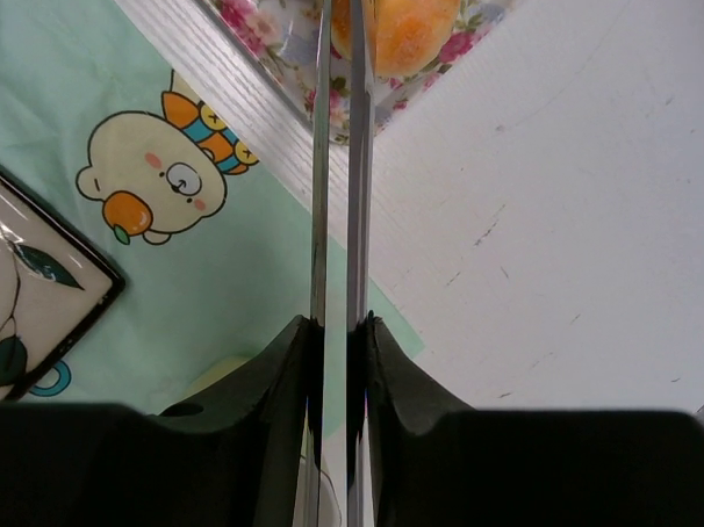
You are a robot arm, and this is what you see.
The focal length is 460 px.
In this image, the depth of the point at (446, 363) is roughly 322 millimetres.
Of the point at (206, 29) and the point at (536, 387), the shallower in depth is the point at (206, 29).
Measured from the camera, the point at (696, 380) is 389 millimetres away.
In camera coordinates, the point at (216, 308) has a depth of 273 millimetres.
Along the camera's viewing axis, the point at (60, 353) is 240 millimetres out.
